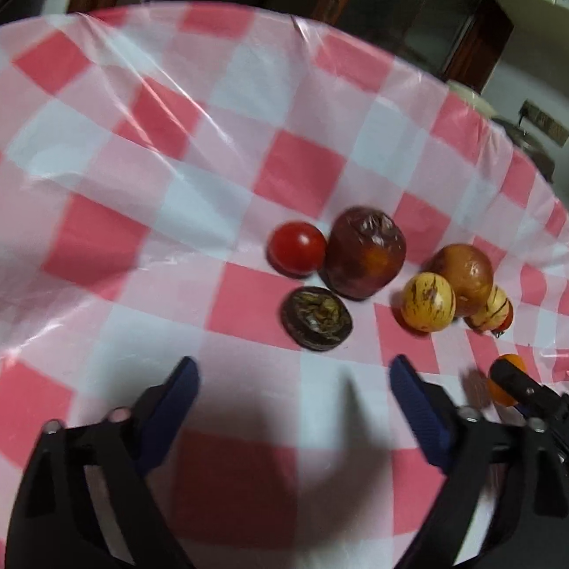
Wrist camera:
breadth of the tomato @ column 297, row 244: 3.9 centimeters
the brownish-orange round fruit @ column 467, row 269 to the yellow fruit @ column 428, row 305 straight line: 5.9 centimeters
